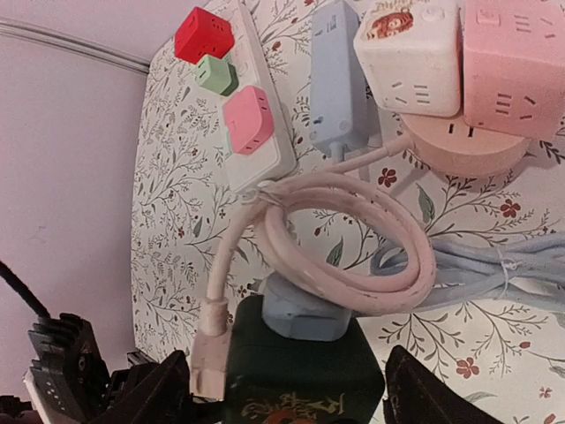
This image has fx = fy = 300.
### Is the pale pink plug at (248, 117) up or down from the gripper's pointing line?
It's up in the gripper's frame.

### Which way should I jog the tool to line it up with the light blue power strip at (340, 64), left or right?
Looks like right.

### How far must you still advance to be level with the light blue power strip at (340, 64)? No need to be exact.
0.18 meters or so.

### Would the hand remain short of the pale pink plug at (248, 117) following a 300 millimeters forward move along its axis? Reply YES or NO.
NO

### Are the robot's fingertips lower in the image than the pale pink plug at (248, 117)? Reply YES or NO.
YES.

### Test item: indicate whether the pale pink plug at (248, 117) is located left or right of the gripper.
Left, no doubt.

